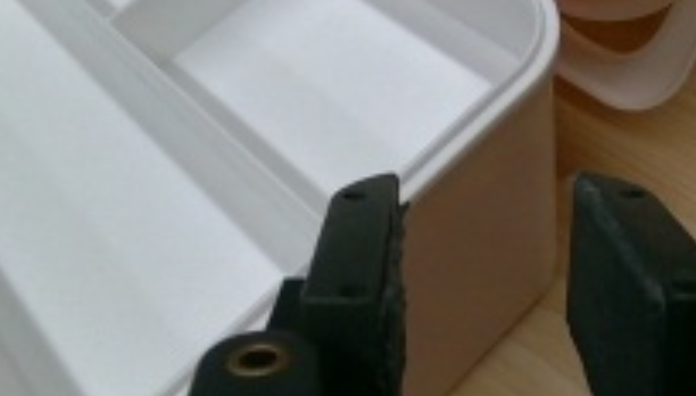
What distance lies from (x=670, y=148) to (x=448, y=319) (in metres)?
0.134

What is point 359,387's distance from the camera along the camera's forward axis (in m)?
0.075

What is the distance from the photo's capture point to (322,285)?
0.077 m

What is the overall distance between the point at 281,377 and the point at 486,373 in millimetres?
206

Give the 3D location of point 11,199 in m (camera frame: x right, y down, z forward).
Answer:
(-0.093, 0.000, 0.218)

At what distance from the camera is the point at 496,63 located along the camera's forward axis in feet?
0.641

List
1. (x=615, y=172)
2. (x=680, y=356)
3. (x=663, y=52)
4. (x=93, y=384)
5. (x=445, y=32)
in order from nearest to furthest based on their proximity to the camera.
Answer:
(x=680, y=356)
(x=93, y=384)
(x=445, y=32)
(x=663, y=52)
(x=615, y=172)

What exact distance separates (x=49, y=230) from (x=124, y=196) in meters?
0.022

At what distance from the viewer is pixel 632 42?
0.845ft

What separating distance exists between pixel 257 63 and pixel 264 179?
4.9 centimetres

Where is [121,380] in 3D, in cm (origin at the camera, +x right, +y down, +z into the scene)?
(-5.2, 4.2, 17.9)

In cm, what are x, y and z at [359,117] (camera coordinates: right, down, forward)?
(0.4, -2.2, 20.2)

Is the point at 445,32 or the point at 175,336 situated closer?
the point at 175,336

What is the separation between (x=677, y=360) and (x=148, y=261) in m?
0.149

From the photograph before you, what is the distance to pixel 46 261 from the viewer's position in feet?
0.667

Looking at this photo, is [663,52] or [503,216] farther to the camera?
[663,52]

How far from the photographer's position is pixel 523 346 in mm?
262

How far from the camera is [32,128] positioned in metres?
0.231

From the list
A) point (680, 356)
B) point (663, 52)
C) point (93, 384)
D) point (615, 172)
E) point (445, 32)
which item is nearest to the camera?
point (680, 356)

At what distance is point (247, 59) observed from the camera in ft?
0.732

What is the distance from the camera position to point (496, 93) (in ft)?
0.520

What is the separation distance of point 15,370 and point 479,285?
12.2 cm

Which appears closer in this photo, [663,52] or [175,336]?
[175,336]
